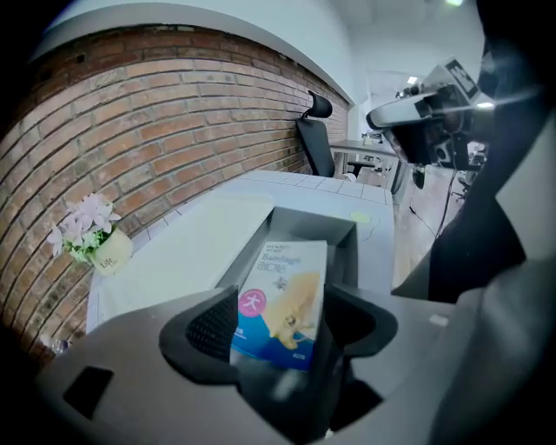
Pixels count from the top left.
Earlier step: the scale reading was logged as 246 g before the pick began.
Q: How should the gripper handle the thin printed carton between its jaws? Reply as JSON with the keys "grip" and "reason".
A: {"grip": "gentle but secure", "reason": "a thin carton can be crushed by too much force"}
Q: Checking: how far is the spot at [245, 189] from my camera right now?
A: The spot at [245, 189] sits 462 mm from the camera.
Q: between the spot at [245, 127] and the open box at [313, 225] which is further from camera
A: Of the spot at [245, 127] and the open box at [313, 225], the more remote from the camera is the spot at [245, 127].
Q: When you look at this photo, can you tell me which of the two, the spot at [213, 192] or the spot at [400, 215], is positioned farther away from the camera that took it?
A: Seen from the camera, of the spot at [213, 192] and the spot at [400, 215] the further one is the spot at [400, 215].
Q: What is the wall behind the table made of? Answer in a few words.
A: Exposed brick
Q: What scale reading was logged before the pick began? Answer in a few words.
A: 246 g
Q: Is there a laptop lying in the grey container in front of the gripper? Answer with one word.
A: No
